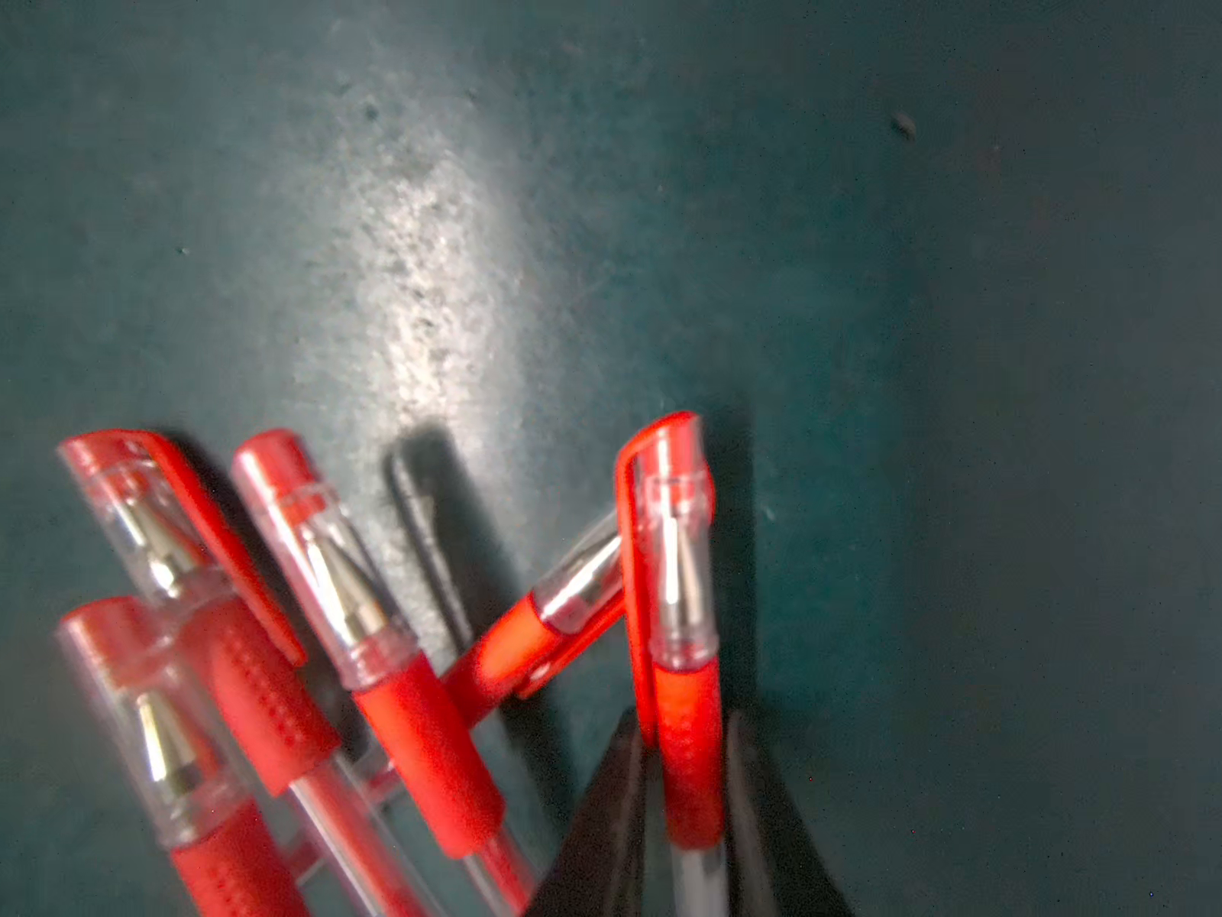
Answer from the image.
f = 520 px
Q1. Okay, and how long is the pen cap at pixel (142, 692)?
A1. About 3.8 centimeters

